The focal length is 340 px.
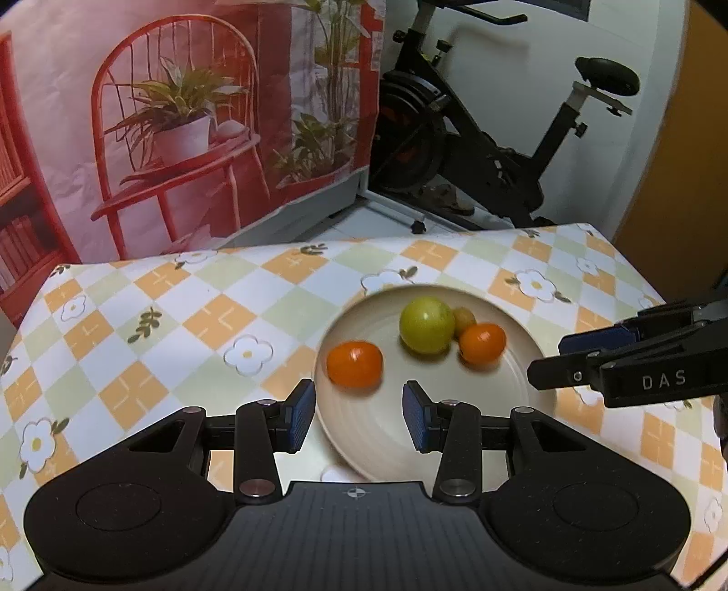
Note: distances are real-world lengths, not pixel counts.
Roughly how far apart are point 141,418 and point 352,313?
203 millimetres

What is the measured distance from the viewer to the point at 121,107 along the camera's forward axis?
437 millimetres

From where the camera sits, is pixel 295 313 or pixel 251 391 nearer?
pixel 251 391

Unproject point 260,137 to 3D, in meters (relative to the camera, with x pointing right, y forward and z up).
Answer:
(-0.257, 0.773, 0.445)

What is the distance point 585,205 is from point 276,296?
1.347m

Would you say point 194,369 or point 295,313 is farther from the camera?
point 295,313

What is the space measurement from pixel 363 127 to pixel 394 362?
103.7 cm

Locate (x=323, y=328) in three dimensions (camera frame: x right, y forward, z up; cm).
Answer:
(-3.4, 30.9, -1.7)

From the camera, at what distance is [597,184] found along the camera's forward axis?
1041 mm

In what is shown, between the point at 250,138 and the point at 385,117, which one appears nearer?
the point at 250,138

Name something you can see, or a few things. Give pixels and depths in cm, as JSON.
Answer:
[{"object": "exercise bike", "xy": [492, 150], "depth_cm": 89.2}, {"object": "red chair-and-plant backdrop", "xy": [181, 127], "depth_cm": 57.7}, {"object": "checked floral tablecloth", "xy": [191, 318], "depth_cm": 30.6}]

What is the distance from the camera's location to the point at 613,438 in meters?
0.232

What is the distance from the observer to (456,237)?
436mm

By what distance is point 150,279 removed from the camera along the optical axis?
0.341m

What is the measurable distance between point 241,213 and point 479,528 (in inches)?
36.61

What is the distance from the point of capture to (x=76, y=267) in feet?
1.175

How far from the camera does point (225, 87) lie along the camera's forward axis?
0.604 meters

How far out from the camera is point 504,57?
3.157ft
